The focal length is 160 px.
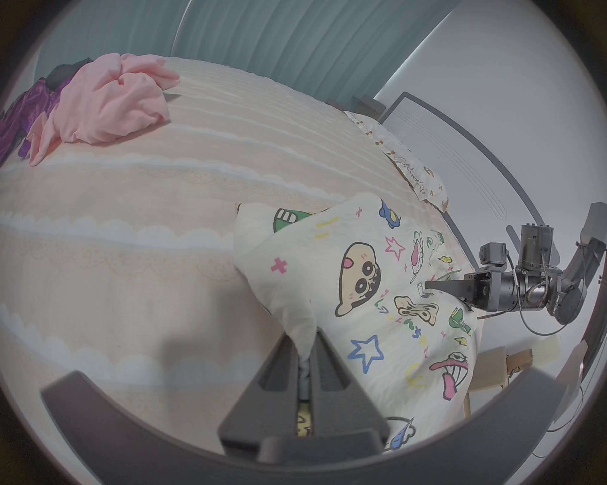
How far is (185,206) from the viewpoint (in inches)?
4.01

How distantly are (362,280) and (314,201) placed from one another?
0.103 m

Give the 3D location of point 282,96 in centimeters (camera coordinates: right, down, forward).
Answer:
(-7.0, -53.2, 47.0)

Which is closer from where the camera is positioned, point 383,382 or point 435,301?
point 383,382

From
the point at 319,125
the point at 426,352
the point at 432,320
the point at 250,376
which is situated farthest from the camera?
the point at 319,125

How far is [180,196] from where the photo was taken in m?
0.103

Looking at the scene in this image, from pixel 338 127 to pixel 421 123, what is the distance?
0.826 meters

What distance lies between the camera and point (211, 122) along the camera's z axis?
17.3 cm

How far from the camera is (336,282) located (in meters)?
0.095

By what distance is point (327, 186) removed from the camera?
8.20 inches

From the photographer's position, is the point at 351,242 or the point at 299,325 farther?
the point at 351,242

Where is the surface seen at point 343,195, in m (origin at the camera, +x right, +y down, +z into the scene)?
(0.056, -0.065, 0.216)

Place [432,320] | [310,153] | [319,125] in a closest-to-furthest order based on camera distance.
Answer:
[432,320] → [310,153] → [319,125]

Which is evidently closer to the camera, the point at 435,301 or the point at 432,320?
the point at 432,320

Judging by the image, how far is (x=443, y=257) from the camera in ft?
0.621

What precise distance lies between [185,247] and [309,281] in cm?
7.9

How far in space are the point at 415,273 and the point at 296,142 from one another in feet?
0.839

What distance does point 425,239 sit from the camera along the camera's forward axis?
17.2 centimetres

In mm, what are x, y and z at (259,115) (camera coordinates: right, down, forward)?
(-80, -240, 254)

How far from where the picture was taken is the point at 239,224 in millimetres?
110

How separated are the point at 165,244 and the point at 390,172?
2.036 feet

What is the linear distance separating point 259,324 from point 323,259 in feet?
0.176

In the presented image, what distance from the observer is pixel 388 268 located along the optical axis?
12.3cm
